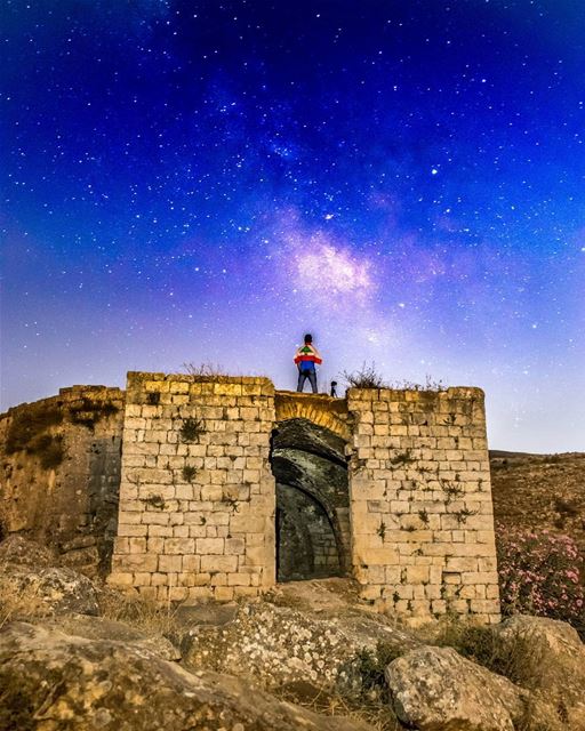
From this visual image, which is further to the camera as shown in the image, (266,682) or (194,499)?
(194,499)

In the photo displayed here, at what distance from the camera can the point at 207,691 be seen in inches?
151

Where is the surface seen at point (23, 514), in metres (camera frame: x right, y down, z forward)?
(-5.26, 2.91, 12.48)

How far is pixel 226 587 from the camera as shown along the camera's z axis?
934 cm

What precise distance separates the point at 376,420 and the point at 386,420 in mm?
178

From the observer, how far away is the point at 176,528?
31.3 ft

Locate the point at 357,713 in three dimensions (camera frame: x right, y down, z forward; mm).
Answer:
(508, 2737, 5023)

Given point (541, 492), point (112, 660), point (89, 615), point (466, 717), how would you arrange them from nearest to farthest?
point (112, 660)
point (466, 717)
point (89, 615)
point (541, 492)

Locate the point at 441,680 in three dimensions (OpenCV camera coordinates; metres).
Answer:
(1.16, 2.44, 4.96)

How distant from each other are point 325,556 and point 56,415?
7288 mm

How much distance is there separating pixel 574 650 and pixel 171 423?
20.4 ft

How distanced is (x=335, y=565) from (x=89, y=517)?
6.41m

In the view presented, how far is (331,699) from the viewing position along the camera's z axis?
17.5 ft

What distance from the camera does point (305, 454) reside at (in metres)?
12.7

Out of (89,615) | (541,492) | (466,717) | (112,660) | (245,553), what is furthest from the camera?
(541,492)

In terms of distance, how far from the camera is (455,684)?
16.2 ft

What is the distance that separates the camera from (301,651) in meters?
5.79

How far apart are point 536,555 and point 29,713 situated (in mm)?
11715

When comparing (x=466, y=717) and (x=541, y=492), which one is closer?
(x=466, y=717)

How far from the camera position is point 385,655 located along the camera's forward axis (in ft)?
18.9

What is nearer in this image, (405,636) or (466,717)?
(466,717)

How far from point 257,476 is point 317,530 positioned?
21.5 feet

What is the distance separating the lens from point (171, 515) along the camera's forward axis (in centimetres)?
959
